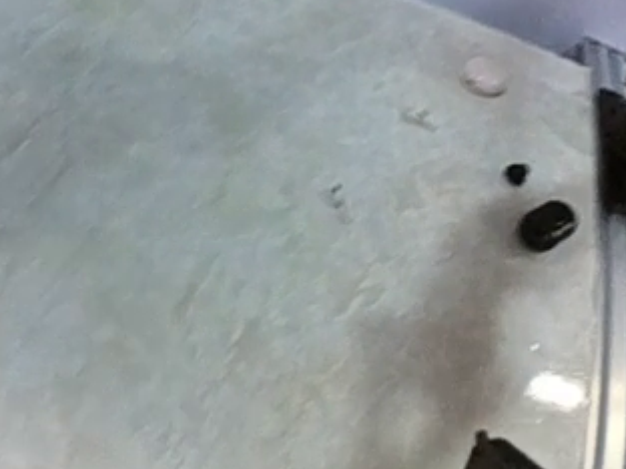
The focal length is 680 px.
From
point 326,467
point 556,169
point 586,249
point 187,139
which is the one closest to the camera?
point 326,467

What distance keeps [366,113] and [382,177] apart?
0.263 ft

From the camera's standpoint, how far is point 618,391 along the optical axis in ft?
1.739

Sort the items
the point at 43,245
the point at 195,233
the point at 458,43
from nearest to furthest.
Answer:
the point at 43,245 → the point at 195,233 → the point at 458,43

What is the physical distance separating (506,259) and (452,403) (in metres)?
0.153

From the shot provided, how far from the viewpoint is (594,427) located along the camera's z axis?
0.503m

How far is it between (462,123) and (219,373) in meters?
0.371

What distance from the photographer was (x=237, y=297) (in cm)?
49.8

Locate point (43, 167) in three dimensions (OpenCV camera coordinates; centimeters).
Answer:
(-21.7, -5.2, 52.0)

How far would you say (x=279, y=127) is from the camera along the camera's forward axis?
613mm

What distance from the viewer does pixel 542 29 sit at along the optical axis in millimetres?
864

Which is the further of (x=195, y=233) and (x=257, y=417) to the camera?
(x=195, y=233)

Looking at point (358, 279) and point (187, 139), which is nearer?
point (358, 279)

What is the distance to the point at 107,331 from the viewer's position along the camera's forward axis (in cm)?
45.5

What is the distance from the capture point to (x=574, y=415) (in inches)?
19.96

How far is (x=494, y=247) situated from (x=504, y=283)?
3.7 centimetres

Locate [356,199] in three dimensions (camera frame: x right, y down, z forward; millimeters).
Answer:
(37, -30, 585)

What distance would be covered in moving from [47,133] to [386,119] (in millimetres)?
318

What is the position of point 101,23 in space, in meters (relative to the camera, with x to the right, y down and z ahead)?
(-0.213, -0.214, 0.645)

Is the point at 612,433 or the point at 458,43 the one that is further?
the point at 458,43

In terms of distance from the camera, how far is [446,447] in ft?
1.536

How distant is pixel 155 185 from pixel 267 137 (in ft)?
0.385

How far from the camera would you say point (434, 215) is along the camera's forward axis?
0.594 m
